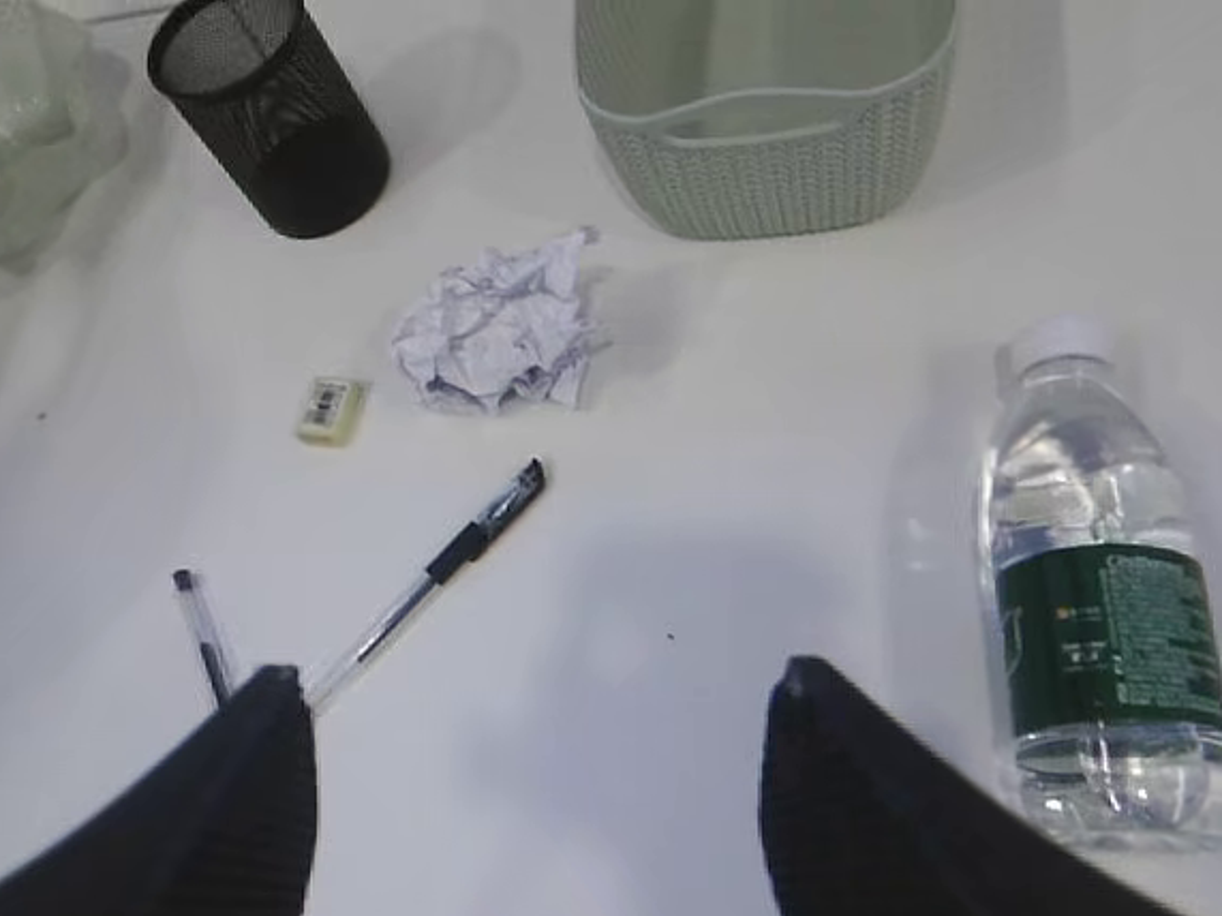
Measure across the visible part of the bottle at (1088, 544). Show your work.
Physical size ≈ 17.6 cm
Edge pixels: (1052, 319), (1135, 836)
Size in the image = sqrt((1135 - 1052)^2 + (836 - 319)^2) = 524 px
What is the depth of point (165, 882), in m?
0.077
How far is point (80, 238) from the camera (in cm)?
62.9
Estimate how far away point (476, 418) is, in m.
0.486
